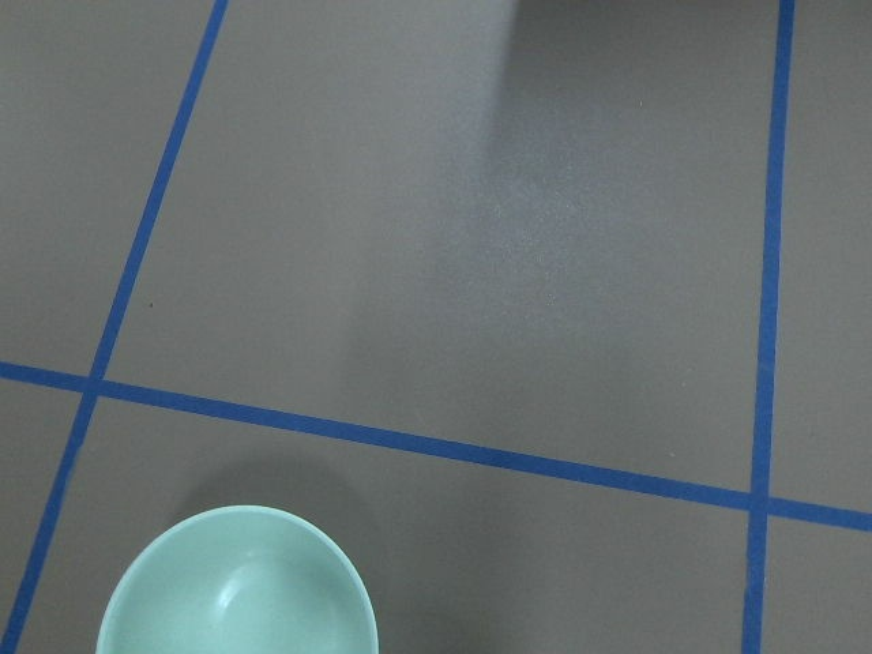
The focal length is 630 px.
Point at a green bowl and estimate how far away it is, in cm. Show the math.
Pixel: (243, 579)
Opposite edges: (121, 579), (360, 579)
Size in pixels = 360 - 121 = 239 px
Physical size: about 12.0 cm
Depth = focal length * physical size / size in pixels = 630 * 12.0 / 239 = 31.6 cm
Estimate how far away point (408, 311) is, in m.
0.392
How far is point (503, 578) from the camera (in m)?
0.350
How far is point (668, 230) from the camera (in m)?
0.396
